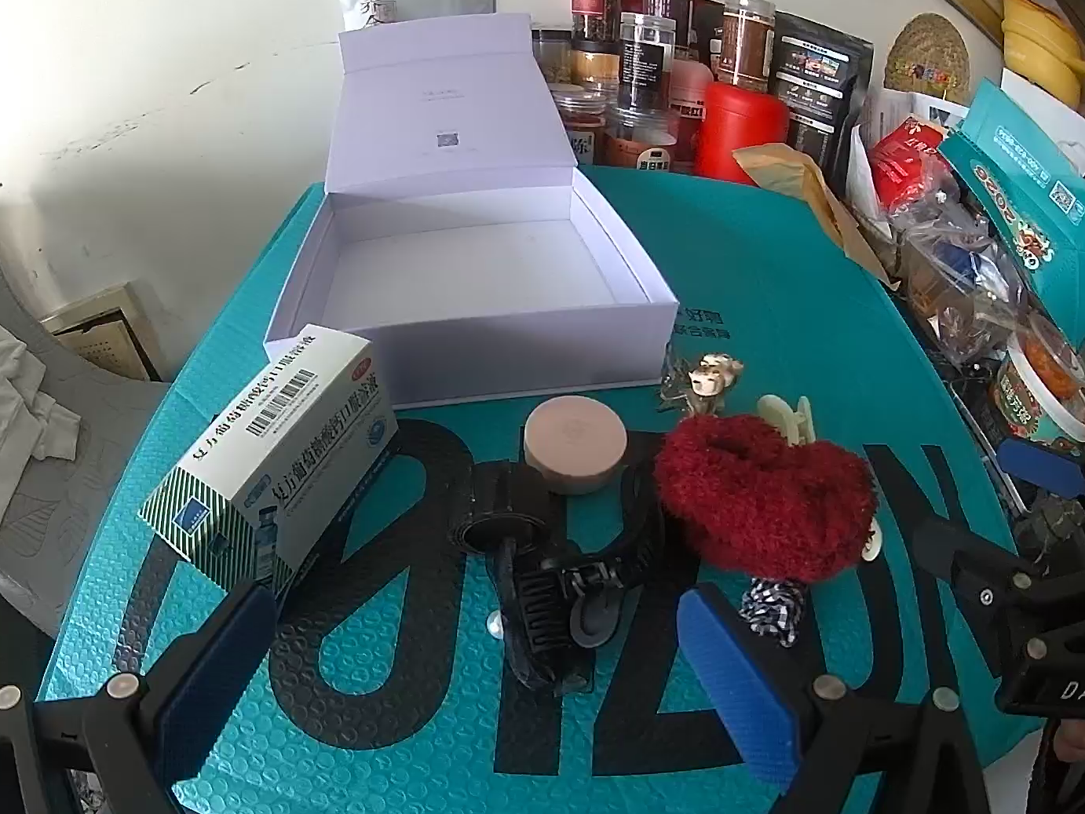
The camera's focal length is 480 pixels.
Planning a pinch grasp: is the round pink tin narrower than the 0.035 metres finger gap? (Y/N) N
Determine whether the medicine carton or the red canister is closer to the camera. the medicine carton
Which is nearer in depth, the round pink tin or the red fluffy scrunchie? the red fluffy scrunchie
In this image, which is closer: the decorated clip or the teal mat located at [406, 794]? the teal mat
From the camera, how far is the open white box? 0.377 metres
